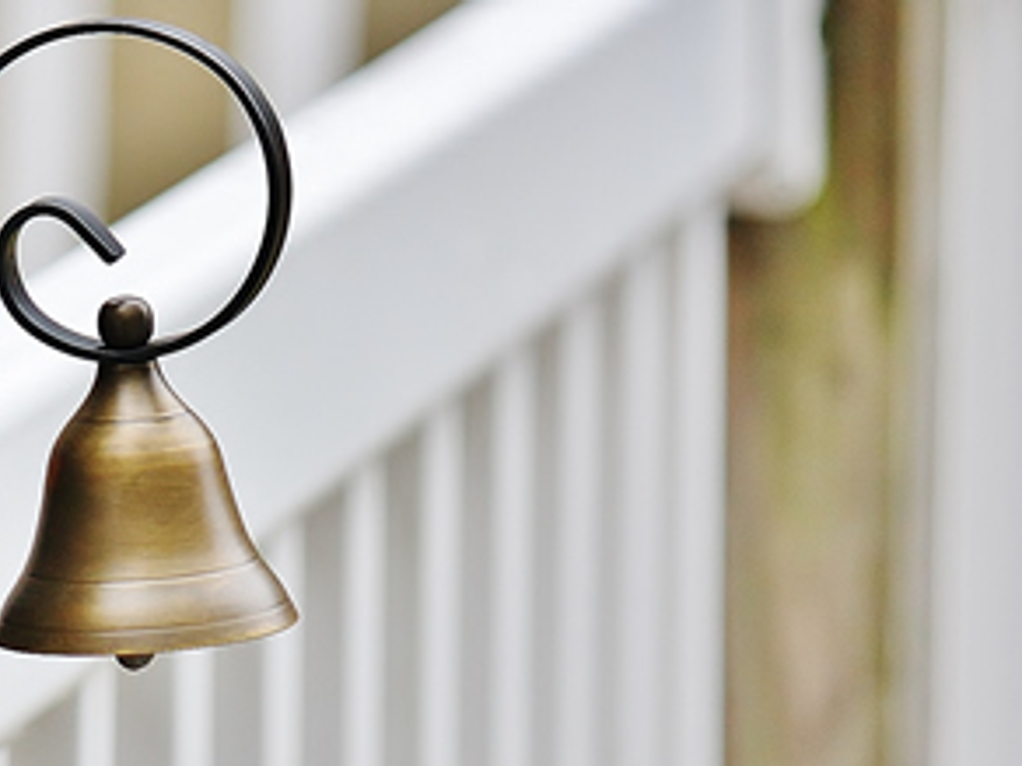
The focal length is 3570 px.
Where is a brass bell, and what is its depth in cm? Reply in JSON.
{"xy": [138, 526], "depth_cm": 74.1}
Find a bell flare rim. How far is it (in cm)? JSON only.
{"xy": [145, 634], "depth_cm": 73.1}
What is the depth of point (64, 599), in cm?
74.0
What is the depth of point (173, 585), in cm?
74.0
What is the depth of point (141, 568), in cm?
74.0
